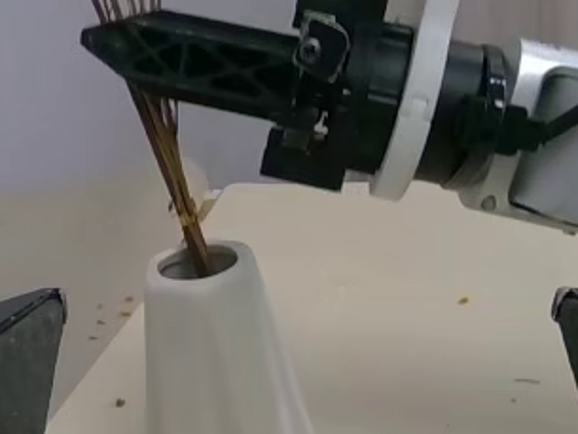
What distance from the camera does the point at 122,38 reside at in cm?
23.1

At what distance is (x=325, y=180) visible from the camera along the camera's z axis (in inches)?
10.39

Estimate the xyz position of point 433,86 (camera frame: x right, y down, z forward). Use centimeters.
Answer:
(4.4, -4.0, 23.8)

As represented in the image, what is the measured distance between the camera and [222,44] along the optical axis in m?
0.229

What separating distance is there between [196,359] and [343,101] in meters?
0.104

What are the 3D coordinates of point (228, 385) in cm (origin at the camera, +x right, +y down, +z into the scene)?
(-2.2, 6.2, 26.8)

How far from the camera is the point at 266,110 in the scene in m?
0.243

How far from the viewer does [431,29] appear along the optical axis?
234 mm

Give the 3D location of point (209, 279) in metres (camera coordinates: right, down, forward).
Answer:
(-0.028, 0.022, 0.256)

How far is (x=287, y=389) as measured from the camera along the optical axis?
0.286 meters

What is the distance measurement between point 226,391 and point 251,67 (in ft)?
0.380

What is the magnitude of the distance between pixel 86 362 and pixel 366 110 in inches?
12.69

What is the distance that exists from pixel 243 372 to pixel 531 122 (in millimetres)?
131

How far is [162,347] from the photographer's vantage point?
26.9cm

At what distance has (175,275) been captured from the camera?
0.270 metres

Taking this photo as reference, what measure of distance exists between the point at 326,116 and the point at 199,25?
50 millimetres

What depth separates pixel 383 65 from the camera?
0.241 m
